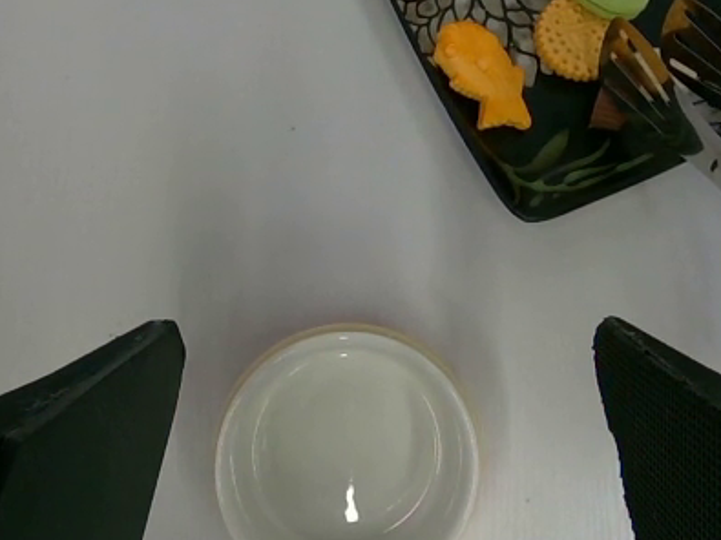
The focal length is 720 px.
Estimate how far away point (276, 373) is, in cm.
31.0
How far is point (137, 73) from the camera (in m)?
0.368
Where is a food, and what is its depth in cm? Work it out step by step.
Position in the image: (471, 57)
Edges: (450, 24), (520, 128)
Size in the image = √((520 - 450)² + (128 - 24)²) = 125 px
Actual size ≈ 6.1 cm
Distance from the camera = focal length · actual size / size in the image = 720 · 6.1 / 125 = 35.1 cm
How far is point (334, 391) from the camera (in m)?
0.337
